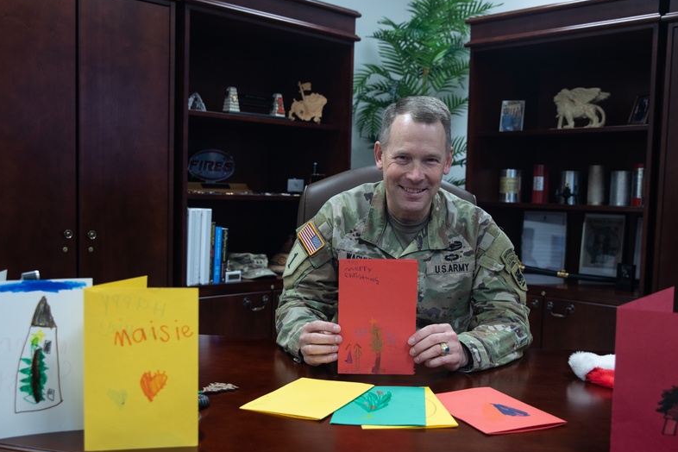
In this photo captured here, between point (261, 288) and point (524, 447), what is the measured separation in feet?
7.15

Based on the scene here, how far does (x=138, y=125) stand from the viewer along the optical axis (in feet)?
8.82

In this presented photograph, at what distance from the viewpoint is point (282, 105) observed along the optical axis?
325cm

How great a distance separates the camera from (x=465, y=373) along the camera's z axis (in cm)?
136

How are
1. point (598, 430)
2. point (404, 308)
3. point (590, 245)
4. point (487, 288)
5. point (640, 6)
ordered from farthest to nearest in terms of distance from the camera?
point (590, 245)
point (640, 6)
point (487, 288)
point (404, 308)
point (598, 430)

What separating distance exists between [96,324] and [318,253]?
87 centimetres

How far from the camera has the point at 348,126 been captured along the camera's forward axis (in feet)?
11.0

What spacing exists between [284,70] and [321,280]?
2.16m

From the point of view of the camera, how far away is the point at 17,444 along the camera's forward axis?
37.6 inches

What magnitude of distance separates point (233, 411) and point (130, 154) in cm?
179

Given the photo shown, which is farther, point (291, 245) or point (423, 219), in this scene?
point (291, 245)

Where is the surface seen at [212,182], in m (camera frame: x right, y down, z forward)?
(-0.59, -0.20, 3.19)

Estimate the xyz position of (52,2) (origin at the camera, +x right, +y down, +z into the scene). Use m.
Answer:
(-1.02, -0.79, 2.46)

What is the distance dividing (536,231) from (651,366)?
8.67 feet

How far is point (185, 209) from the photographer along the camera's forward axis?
111 inches

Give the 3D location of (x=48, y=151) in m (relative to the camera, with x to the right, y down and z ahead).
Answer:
(-1.05, -0.27, 2.48)

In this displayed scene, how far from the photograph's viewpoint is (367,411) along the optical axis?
3.63 feet

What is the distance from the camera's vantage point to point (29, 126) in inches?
96.1

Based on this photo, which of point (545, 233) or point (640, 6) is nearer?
point (640, 6)

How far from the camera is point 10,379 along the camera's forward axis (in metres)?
0.95

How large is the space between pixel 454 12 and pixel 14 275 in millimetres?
2524

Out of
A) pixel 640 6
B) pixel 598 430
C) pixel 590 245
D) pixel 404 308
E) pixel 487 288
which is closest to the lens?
pixel 598 430
